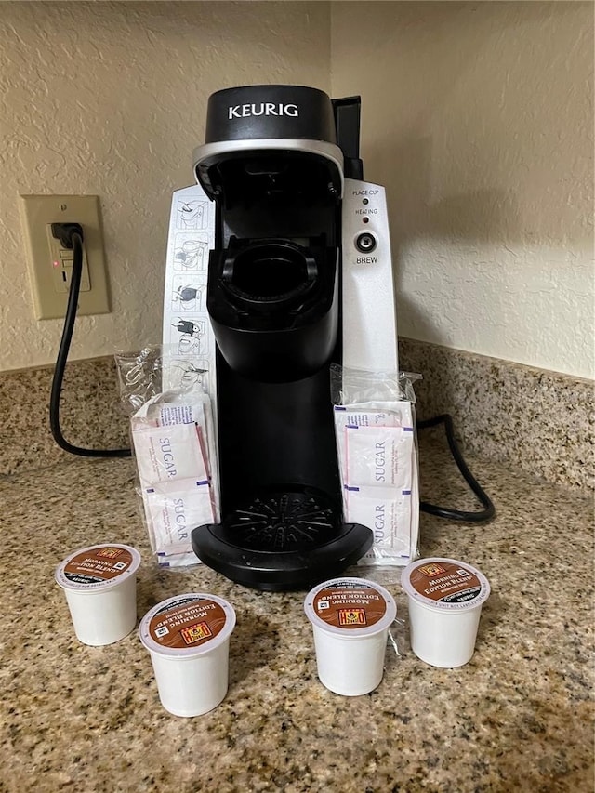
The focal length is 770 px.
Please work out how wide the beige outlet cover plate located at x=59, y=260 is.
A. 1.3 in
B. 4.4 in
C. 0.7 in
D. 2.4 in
D

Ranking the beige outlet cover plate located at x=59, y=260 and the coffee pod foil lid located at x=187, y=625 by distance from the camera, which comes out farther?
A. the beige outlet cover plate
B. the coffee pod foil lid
A

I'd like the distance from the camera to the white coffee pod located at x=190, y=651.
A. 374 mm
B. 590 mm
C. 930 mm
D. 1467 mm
A

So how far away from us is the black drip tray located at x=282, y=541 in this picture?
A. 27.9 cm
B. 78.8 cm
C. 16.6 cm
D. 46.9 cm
D

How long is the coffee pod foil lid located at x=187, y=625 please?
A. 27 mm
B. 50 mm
B

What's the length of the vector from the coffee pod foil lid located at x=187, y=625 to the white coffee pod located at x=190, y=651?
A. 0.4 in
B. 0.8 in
B

